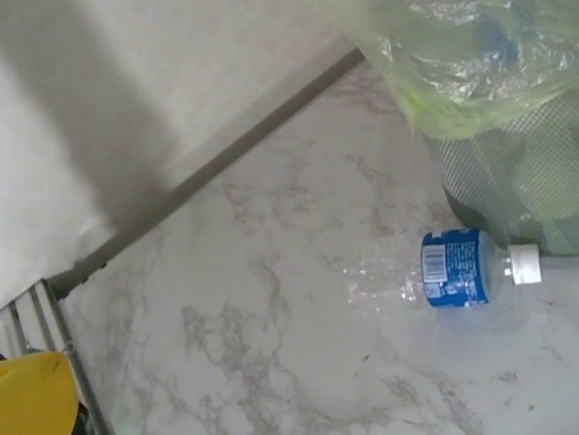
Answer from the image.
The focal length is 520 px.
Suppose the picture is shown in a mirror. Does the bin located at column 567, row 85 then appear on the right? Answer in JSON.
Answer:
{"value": "no"}
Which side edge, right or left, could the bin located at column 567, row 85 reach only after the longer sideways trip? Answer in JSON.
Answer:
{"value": "left"}
